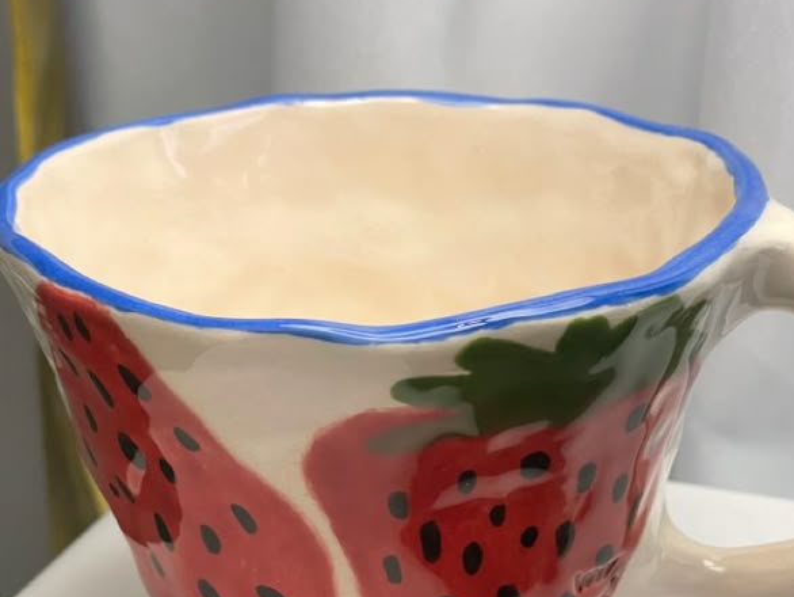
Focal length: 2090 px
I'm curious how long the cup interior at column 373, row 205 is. 0.105 metres
